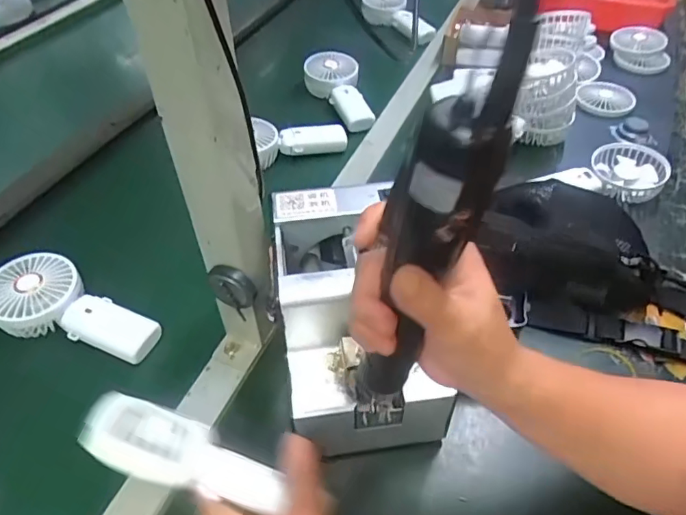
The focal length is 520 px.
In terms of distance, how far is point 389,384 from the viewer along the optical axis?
1.262ft

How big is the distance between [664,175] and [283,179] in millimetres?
487

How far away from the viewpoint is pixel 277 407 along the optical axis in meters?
0.478

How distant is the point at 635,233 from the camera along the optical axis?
0.531 meters

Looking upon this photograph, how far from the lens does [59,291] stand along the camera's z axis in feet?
1.741

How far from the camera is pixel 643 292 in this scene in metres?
0.512

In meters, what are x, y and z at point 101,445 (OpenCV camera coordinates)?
(-0.165, 0.128, 0.356)

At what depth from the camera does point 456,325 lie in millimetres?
259

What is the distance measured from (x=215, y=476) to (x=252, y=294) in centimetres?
14.0

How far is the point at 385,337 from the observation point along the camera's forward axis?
285mm

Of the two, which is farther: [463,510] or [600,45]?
[600,45]

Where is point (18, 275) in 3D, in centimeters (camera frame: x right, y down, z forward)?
(-33.0, 1.8, 53.1)

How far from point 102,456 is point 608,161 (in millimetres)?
646

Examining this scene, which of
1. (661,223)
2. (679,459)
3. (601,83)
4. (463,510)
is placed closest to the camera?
(679,459)

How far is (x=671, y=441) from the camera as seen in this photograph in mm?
336

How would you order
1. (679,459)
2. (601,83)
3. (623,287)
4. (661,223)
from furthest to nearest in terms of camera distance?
(601,83), (661,223), (623,287), (679,459)

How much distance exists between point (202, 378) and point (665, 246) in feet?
1.698

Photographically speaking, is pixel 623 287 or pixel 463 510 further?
pixel 623 287

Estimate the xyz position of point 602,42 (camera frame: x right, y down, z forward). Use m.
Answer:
(0.429, -0.356, 0.866)

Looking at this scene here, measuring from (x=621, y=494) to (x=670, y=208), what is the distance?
405 millimetres

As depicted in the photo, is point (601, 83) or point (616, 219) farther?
point (601, 83)

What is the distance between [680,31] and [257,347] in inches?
36.75

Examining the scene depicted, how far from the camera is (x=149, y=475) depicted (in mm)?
354
